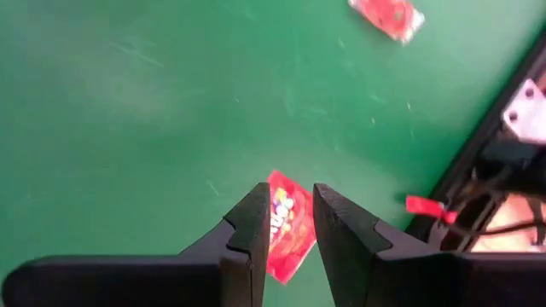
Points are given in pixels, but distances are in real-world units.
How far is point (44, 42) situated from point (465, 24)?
14.51 inches

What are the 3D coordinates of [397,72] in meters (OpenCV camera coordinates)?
(0.122, -0.077, 0.265)

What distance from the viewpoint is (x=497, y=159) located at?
264 millimetres

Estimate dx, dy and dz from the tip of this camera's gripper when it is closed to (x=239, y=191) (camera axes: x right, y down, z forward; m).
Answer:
(-0.039, 0.016, 0.138)

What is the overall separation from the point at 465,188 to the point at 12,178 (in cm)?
40.8

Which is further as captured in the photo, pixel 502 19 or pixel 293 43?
pixel 502 19

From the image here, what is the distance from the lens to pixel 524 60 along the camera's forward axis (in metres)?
0.295

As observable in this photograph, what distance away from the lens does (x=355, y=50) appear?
0.252 meters

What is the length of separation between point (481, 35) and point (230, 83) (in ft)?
0.858

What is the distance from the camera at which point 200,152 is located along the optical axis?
0.769 ft

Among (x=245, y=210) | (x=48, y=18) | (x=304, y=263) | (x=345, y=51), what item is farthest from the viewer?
(x=304, y=263)

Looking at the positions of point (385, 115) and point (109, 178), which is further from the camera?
point (385, 115)

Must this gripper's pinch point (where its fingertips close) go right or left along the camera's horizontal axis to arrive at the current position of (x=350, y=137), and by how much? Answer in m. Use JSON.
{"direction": "right", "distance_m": 0.065}

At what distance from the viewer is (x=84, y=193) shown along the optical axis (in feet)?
0.715

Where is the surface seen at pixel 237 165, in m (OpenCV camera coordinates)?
(-0.029, 0.012, 0.243)

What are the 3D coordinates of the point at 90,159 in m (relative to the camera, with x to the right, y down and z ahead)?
(-0.142, 0.005, 0.215)

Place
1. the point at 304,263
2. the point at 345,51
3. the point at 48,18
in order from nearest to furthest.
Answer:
the point at 48,18
the point at 345,51
the point at 304,263

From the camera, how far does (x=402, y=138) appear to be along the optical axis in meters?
0.277

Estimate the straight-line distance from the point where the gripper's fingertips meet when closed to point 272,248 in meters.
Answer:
0.166

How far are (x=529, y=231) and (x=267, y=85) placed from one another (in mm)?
356

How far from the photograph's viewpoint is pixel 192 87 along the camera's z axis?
22.5 centimetres

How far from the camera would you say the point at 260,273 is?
77 mm

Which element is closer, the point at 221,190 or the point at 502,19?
the point at 221,190

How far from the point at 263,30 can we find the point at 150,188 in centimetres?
16.2

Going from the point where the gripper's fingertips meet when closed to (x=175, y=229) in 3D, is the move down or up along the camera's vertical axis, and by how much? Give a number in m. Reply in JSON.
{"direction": "down", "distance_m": 0.048}

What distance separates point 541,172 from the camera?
23.4 cm

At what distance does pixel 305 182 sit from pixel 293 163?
2.2cm
